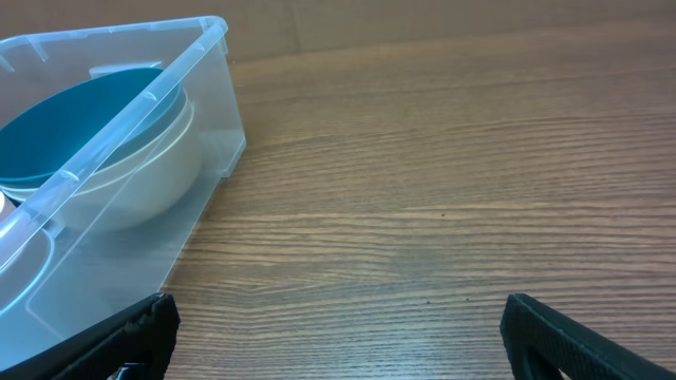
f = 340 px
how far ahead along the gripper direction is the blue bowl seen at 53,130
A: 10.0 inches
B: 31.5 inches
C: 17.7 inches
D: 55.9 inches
A
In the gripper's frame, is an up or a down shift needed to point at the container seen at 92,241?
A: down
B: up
A
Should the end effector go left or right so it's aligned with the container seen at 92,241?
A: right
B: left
B
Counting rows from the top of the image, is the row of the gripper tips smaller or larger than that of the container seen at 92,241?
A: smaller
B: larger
B
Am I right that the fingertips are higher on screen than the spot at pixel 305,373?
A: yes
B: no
A
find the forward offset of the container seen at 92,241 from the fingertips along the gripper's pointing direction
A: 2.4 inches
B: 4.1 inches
B
